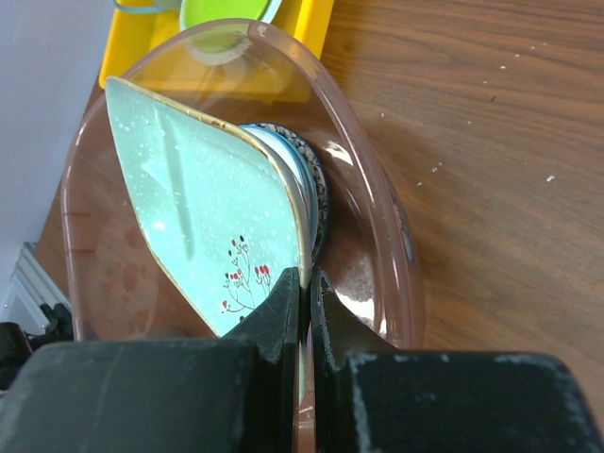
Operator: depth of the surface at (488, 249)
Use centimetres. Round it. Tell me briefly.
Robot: In camera coordinates, the surface at (488, 249) has a depth of 32 cm.
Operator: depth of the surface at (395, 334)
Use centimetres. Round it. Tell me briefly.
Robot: In camera coordinates, the surface at (395, 334) has a depth of 20 cm.
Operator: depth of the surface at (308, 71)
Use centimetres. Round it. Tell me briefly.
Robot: In camera coordinates, the surface at (308, 71) has a depth of 24 cm.
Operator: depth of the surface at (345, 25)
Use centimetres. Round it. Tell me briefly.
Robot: In camera coordinates, the surface at (345, 25) has a depth of 42 cm.
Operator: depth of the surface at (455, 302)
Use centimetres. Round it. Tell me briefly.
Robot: In camera coordinates, the surface at (455, 302) has a depth of 33 cm.
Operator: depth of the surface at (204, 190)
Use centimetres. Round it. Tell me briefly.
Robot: In camera coordinates, the surface at (204, 190) has a depth of 20 cm.
